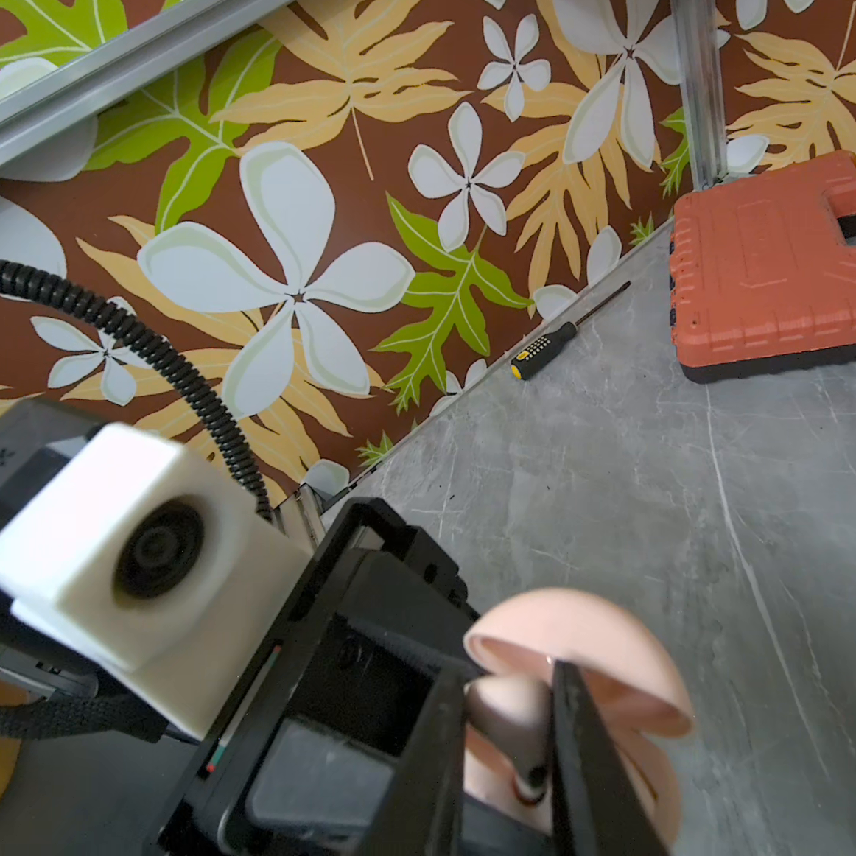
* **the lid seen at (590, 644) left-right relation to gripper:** right
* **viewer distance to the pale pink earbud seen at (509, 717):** 10 centimeters
